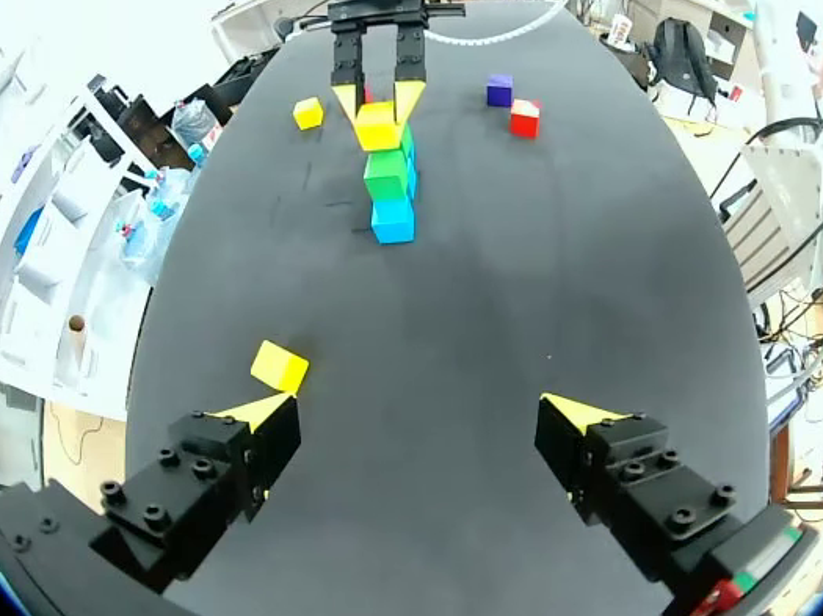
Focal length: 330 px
[request] Is the breadth of the straddled blue cube near (x=392, y=220) smaller than 0.6 in? (yes/no)
[reply] no
[request] Out of the straddled blue cube near (x=392, y=220) and the yellow cube near (x=281, y=369), which is closer in?
[reply] yellow cube
[request] Estimate depth: the green cube near (x=386, y=176). Measure in inches. Digits only.
[reply] 9.8
